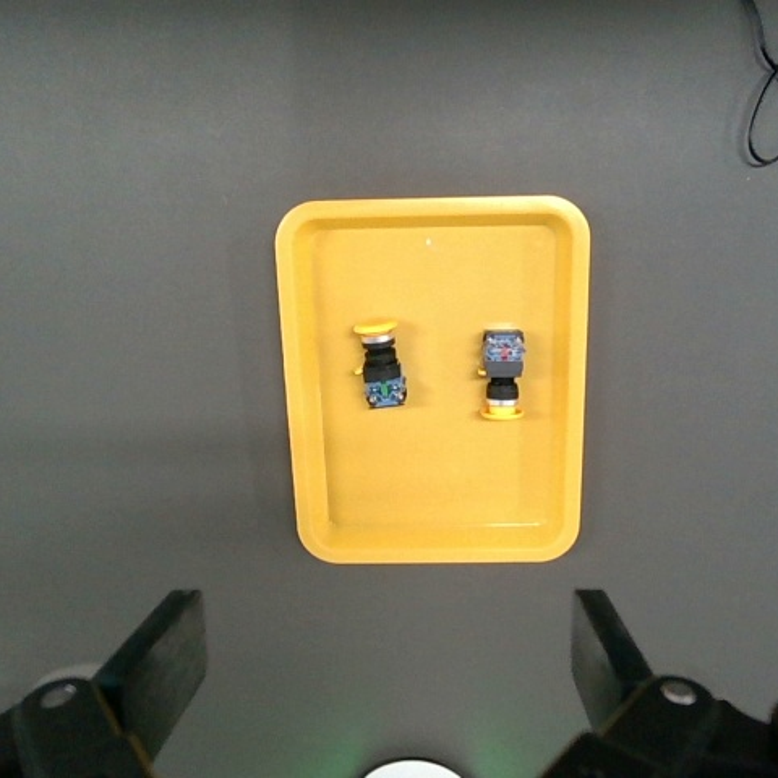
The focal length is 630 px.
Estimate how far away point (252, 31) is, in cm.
51.7
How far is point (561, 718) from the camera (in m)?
0.666
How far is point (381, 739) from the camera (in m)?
0.681
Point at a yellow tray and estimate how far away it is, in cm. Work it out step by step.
Position in the image: (415, 482)
Opposite edges: (431, 200), (439, 561)
Size in the image = sqrt((439 - 431)**2 + (561 - 200)**2) = 361 px
True size ~ 33.0 cm
Depth = focal length * true size / size in the image = 630 * 33.0 / 361 = 57.6 cm
